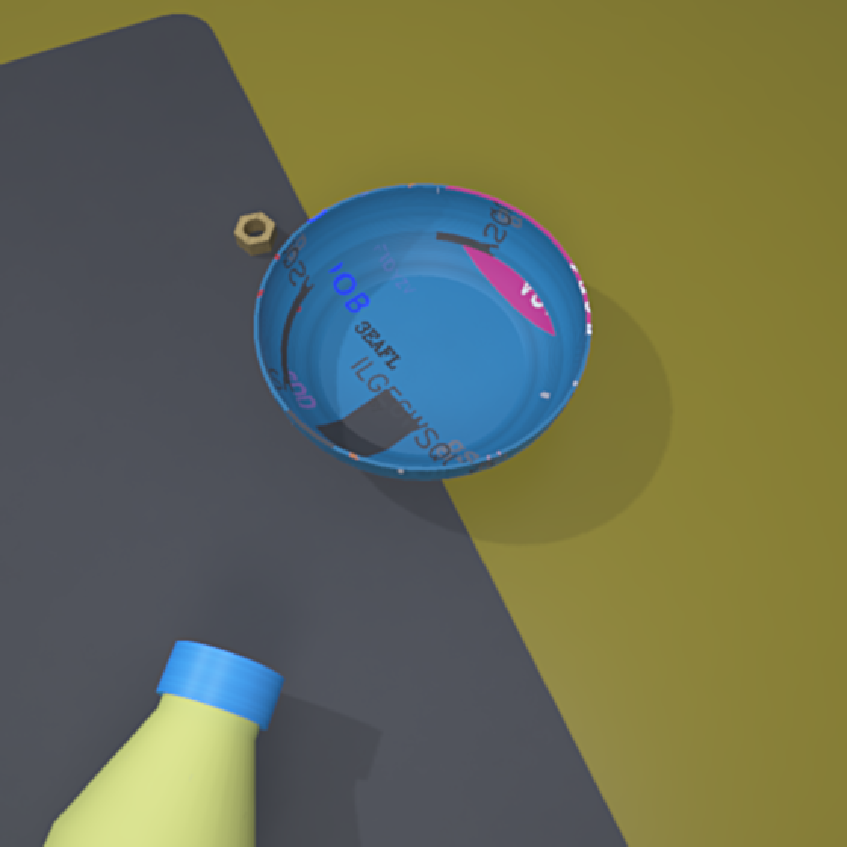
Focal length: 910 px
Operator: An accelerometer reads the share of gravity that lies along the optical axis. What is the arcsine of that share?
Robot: 64°
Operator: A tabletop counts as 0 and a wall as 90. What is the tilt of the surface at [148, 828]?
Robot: 22°
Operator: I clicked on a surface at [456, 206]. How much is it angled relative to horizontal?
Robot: 79°
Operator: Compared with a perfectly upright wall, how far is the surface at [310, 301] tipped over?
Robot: 46°
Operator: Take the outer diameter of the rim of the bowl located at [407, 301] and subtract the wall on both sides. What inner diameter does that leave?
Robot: 100mm
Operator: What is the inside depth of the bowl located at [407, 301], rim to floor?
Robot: 27mm
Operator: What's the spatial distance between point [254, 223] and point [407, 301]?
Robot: 66mm
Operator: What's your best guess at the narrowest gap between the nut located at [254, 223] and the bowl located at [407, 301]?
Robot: 29mm
